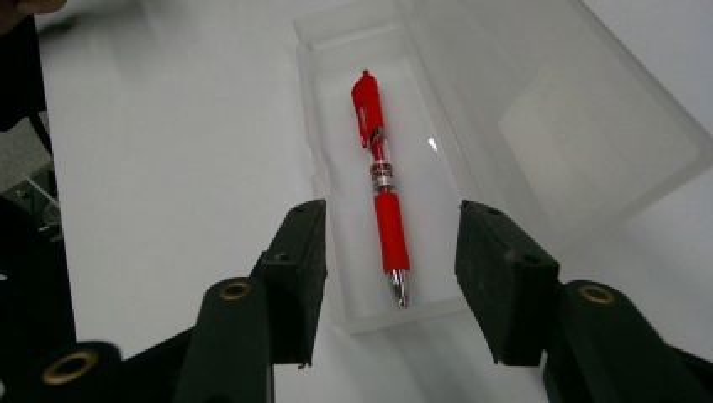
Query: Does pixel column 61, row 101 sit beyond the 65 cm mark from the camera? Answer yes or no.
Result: no
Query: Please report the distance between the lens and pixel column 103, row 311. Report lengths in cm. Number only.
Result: 18.2
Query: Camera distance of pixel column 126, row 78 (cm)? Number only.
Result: 28.9
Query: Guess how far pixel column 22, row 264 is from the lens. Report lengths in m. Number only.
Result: 0.315
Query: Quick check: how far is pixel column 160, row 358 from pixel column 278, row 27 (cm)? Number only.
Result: 27.9
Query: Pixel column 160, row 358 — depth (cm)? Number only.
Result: 6.3
